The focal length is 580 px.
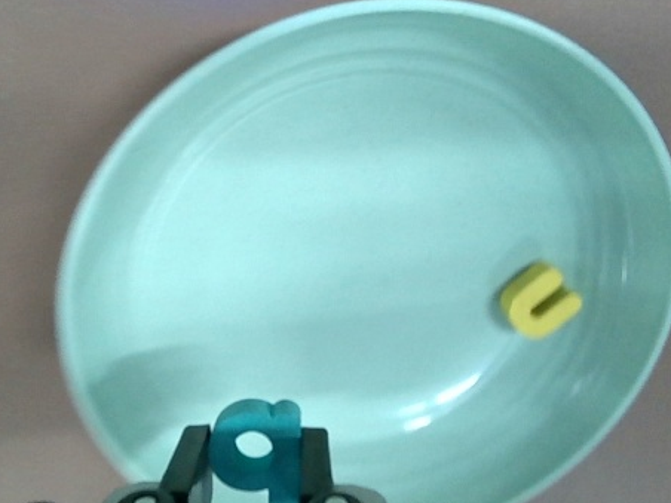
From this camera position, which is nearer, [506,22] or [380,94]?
[506,22]

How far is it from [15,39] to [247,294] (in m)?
0.103

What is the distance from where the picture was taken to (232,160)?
17.5 centimetres

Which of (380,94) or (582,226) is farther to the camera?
(582,226)

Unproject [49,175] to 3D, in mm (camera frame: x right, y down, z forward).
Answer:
(-88, -23, 172)

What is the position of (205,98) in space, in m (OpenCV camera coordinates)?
(-0.035, -0.041, 0.153)

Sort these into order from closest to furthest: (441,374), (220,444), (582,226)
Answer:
(220,444)
(582,226)
(441,374)

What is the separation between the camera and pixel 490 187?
19.2 centimetres

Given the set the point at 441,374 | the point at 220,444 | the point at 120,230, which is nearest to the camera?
the point at 220,444

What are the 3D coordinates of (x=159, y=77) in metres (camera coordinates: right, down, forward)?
(-0.052, -0.051, 0.165)

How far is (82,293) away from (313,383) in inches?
3.59

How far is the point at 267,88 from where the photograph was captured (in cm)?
16.2

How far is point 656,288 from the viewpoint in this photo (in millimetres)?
197

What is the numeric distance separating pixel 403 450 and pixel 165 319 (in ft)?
0.356

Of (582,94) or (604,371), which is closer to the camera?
(582,94)

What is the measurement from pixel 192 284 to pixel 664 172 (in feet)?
0.491

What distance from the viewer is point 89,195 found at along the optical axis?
14.9cm

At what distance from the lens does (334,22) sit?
14.7 centimetres

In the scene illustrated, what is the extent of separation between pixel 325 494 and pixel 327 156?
10.0 centimetres

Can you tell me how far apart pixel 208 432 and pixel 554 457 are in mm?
141

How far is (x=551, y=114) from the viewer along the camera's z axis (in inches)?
7.05

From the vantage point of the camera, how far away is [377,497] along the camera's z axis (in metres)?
0.127

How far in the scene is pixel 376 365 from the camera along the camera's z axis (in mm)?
215
